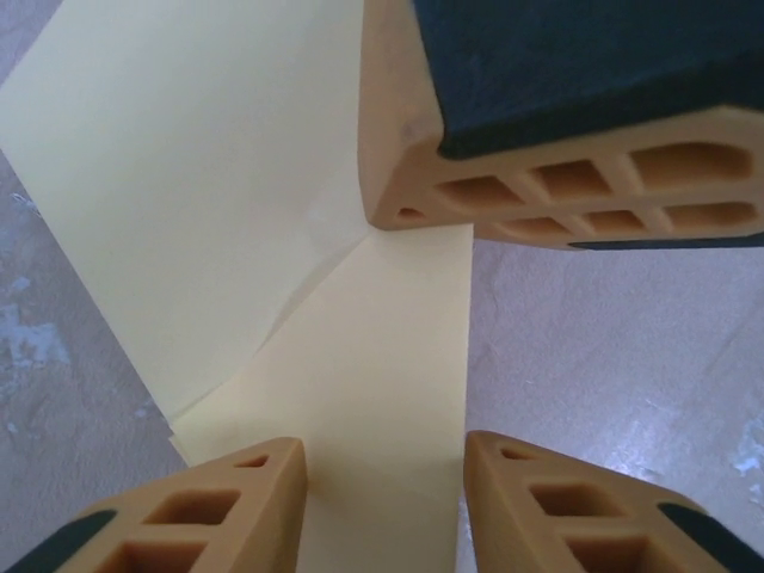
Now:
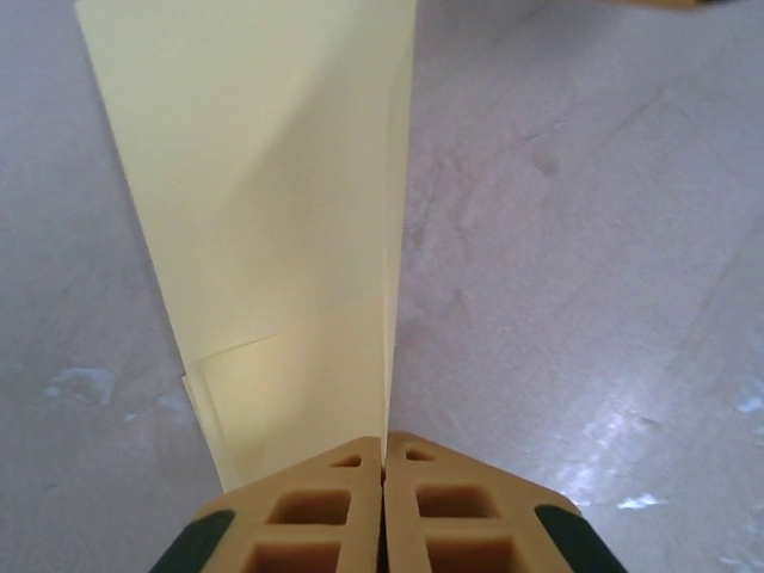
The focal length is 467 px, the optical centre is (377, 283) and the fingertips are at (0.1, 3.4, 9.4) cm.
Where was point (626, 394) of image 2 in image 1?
[632, 446]
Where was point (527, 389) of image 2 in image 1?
[543, 437]
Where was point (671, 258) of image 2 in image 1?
[679, 325]
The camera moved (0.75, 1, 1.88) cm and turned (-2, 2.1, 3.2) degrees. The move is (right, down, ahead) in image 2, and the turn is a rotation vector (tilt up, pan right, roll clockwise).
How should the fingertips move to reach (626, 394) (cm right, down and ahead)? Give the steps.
In image 1: (632, 446)
Lens distortion: small
Without the rotation = (632, 446) rotated by (2, -2.1, -3.2) degrees = (616, 412)
Parallax in y = 412 - 394 = 18 px
Pixels from centre = 412 - 283 = 129 px
Depth = (focal length × move down - pixels from centre × move ahead) / parallax = (467 × 1 - 129 × 1.88) / 18 = (467 - 242.52) / 18 = 224.48 / 18 = 12.5 cm
Right of the camera = (x - centre x) × depth / focal length = (626 - 377) × 12.5 / 467 = 6.7 cm
Down from the camera = (y - centre y) × depth / focal length = (394 - 283) × 12.5 / 467 = 3.0 cm
From the fingertips = (right, down, depth) - fingertips = (6.7, 3.0, 12.5) - (0.1, 3.4, 9.4) = (6.6, -0.4, 3.1) cm
Between the fingers? no
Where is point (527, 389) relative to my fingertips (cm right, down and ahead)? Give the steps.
In image 1: (543, 437)
Lens distortion: small
Without the rotation = (543, 437) rotated by (2, -2.1, -3.2) degrees = (530, 409)
Parallax in y = 409 - 389 = 20 px
Pixels from centre = 409 - 283 = 126 px
Depth = (focal length × move down - pixels from centre × move ahead) / parallax = (467 × 1 - 126 × 1.88) / 20 = (467 - 236.88) / 20 = 230.12 / 20 = 11.5 cm
Right of the camera = (x - centre x) × depth / focal length = (527 - 377) × 11.5 / 467 = 3.7 cm
Down from the camera = (y - centre y) × depth / focal length = (389 - 283) × 11.5 / 467 = 2.6 cm
From the fingertips = (right, down, depth) - fingertips = (3.7, 2.6, 11.5) - (0.1, 3.4, 9.4) = (3.6, -0.8, 2.1) cm
Between the fingers? no
